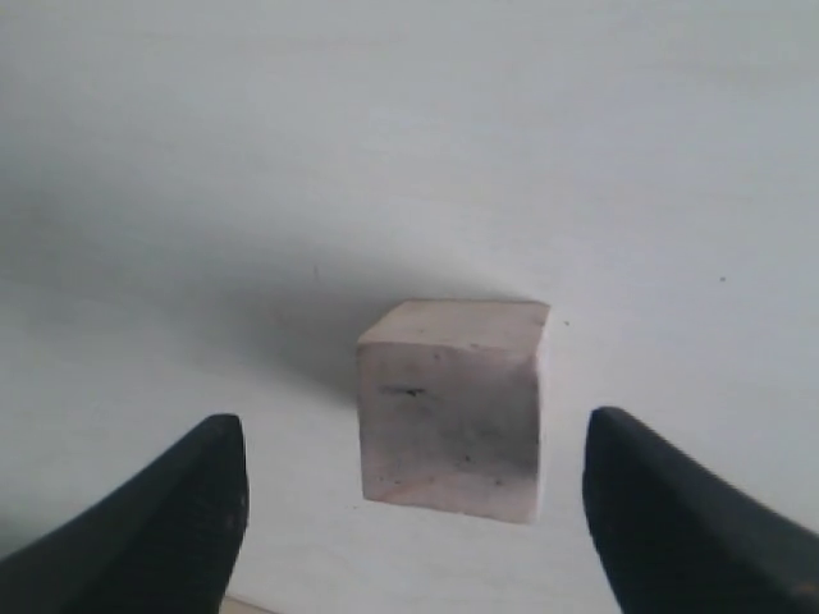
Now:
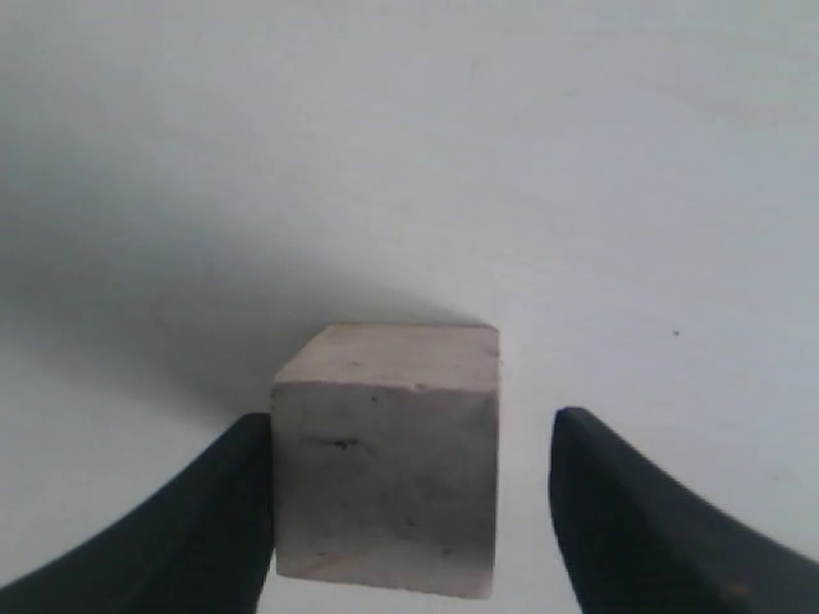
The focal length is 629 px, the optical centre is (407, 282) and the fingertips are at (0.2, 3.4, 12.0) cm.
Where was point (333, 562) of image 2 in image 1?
[407, 489]
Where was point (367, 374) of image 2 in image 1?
[432, 337]
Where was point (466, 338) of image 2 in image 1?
[518, 311]
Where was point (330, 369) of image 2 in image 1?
[402, 333]
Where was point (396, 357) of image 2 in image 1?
[456, 321]
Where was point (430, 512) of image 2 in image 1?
[483, 449]
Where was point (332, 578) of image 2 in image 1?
[406, 503]
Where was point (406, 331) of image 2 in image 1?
[470, 306]
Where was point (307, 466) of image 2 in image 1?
[385, 410]
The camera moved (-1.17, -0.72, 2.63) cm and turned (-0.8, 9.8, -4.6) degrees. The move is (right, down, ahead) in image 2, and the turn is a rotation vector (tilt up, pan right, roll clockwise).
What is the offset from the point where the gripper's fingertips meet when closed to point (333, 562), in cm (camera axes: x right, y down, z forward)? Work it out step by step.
Match in image 1: (407, 489)
Lens distortion: small
Corrected for the turn = (407, 489) rotated by (0.8, -9.8, 4.6) degrees = (282, 478)
Shift in y = 478 - 562 = -84 px
Pixels from centre = 478 - 282 = 196 px
Depth = (focal length * move down - pixels from centre * move ahead) / shift = (629 * (-0.72) - 196 * 2.63) / (-84) = (-452.88 - 515.48) / (-84) = -968.36 / (-84) = 11.5 cm
Right of the camera = (x - centre x) * depth / focal length = (333 - 407) * 11.5 / 629 = -1.4 cm
Down from the camera = (y - centre y) * depth / focal length = (562 - 282) * 11.5 / 629 = 5.1 cm
Offset = (right, down, depth) - fingertips = (-1.4, 5.1, 11.5) - (0.2, 3.4, 12.0) = (-1.6, 1.7, -0.5) cm
Would closing now pinch that exact spot? maybe
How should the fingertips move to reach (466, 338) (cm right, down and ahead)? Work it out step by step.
Match in image 1: (518, 311)
Lens distortion: small
Corrected for the turn = (518, 311) rotated by (0.8, -9.8, 4.6) degrees = (407, 306)
Shift in x = 407 - 466 = -59 px
Pixels from centre = 407 - 407 = 0 px
Depth = (focal length * move right - pixels from centre * move ahead) / shift = (629 * (-1.17) - 0 * 2.63) / (-59) = (-735.93 - 0) / (-59) = -735.93 / (-59) = 12.5 cm
Right of the camera = (x - centre x) * depth / focal length = (466 - 407) * 12.5 / 629 = 1.2 cm
Down from the camera = (y - centre y) * depth / focal length = (338 - 282) * 12.5 / 629 = 1.1 cm
Offset = (right, down, depth) - fingertips = (1.2, 1.1, 12.5) - (0.2, 3.4, 12.0) = (1.0, -2.3, 0.5) cm
Would closing now pinch that exact spot? no
